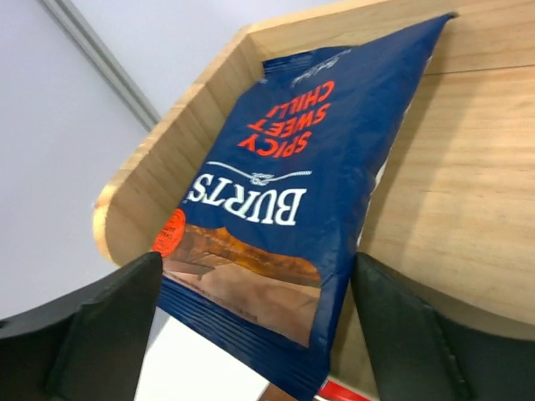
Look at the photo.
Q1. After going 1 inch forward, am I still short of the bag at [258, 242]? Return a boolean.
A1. false

